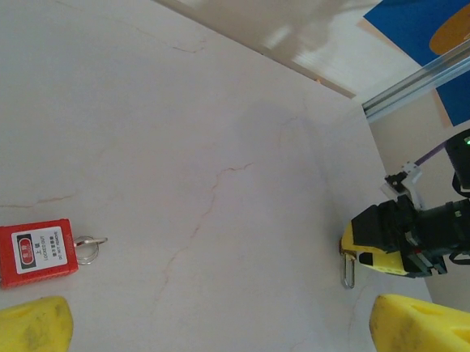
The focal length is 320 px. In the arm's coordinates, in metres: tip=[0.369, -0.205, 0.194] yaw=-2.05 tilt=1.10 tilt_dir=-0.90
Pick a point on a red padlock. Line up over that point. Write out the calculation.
Red padlock: at (35, 254)
Going straight down, the gripper lands at: (61, 343)
Gap right in the picture ≈ -0.033 m
Gap up in the picture ≈ 0.053 m
Picture right, in the arm's axes = (cos(yaw), sin(yaw)) = (cos(-2.05), sin(-2.05)) = (-0.461, -0.887)
Picture up, in the arm's axes = (-sin(yaw), cos(yaw)) = (0.887, -0.461)
Move = gap right * picture right + gap up * picture up = -0.033 * (-0.461, -0.887) + 0.053 * (0.887, -0.461) = (0.062, 0.005) m
New position = tip + move = (0.369, -0.205) + (0.062, 0.005) = (0.431, -0.200) m
Length of the move = sqrt(0.062^2 + 0.005^2) = 0.062 m
Lined up before the move (within 0.02 m)? 0.062 >= 0.02, so no
